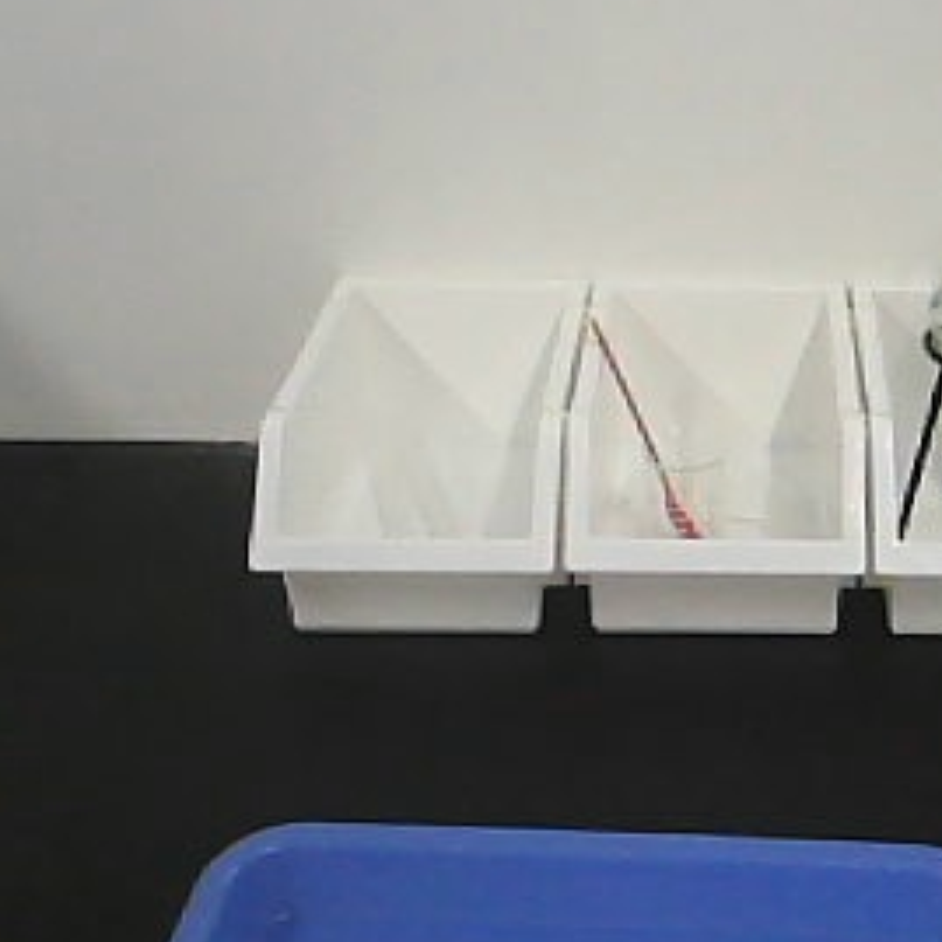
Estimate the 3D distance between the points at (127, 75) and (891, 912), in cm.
64.6
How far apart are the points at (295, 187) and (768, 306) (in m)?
0.293
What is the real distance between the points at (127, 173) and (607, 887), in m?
0.551
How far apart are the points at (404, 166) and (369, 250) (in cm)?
5.9
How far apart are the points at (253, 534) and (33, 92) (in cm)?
33.2
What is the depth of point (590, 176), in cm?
103.1
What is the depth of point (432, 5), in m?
0.987
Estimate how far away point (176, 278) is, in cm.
105.7
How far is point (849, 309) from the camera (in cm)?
103.6
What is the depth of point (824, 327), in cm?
105.0
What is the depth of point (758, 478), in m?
1.051
